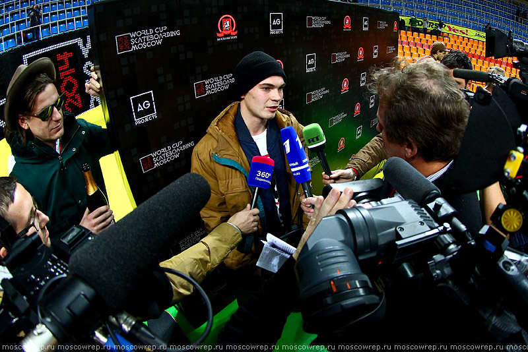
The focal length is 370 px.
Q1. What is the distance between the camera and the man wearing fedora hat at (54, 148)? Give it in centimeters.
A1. 129.6 centimeters

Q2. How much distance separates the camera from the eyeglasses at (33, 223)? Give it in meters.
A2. 0.973 meters

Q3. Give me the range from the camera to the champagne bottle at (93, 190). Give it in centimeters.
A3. 129.4 centimeters

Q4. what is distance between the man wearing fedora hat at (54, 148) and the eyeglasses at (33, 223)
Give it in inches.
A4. 16.2 inches

